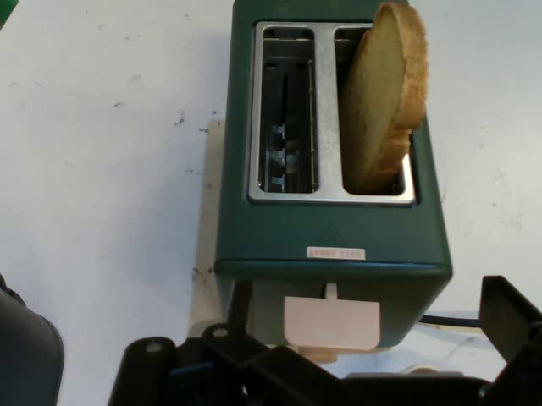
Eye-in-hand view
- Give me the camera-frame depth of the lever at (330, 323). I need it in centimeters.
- It's 26.6 centimeters away.
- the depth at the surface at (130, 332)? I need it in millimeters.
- Roughly 418 millimeters from the viewpoint.
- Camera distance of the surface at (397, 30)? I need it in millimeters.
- Looks like 280 millimeters.
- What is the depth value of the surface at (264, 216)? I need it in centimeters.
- Maybe 28.0 centimeters.
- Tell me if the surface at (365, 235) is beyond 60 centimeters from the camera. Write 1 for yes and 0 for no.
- 0
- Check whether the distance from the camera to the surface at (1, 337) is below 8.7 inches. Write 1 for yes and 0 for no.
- 0
